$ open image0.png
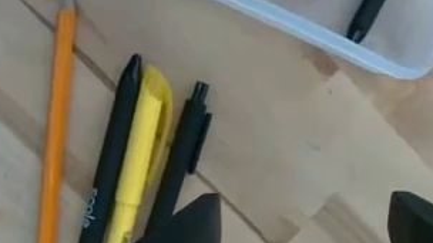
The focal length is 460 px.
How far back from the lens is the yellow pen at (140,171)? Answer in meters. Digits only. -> 0.214
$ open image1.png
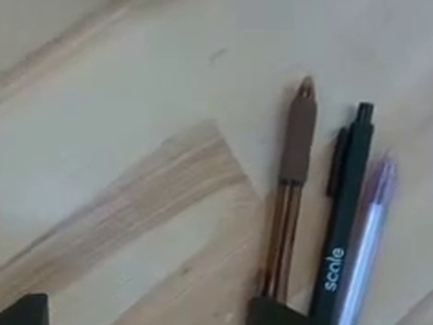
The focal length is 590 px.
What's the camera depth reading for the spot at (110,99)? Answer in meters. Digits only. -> 0.227
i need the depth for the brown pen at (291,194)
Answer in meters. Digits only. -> 0.258
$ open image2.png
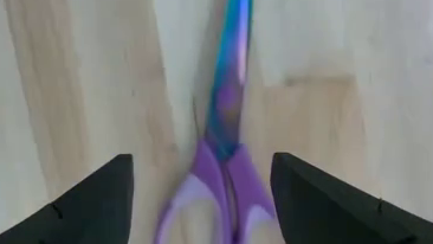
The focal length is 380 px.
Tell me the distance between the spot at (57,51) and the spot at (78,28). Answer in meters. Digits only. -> 0.017
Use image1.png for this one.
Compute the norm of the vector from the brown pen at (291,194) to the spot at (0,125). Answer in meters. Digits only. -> 0.123
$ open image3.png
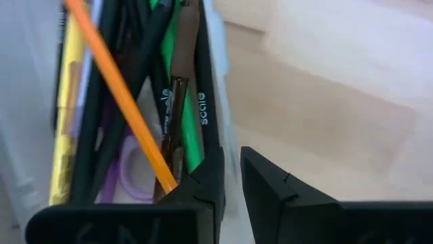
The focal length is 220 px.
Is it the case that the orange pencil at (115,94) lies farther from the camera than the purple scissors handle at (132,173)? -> No.
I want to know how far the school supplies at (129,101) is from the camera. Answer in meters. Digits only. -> 0.114
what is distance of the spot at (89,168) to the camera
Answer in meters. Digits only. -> 0.126
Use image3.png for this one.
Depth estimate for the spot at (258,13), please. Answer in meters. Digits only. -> 0.128
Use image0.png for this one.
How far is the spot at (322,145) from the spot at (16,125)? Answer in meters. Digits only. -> 0.143
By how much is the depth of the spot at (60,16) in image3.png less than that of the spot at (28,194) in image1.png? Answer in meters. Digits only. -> 0.066
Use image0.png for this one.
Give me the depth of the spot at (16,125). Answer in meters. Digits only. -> 0.220
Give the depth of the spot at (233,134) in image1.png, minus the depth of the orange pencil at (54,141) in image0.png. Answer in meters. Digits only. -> 0.034
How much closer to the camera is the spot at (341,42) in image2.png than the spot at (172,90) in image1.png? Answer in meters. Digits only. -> 0.050
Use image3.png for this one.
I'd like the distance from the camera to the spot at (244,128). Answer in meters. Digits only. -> 0.141
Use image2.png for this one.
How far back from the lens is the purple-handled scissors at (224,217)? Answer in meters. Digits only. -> 0.189
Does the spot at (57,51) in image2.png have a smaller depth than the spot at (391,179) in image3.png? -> No.
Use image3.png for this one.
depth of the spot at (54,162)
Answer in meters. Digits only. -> 0.136
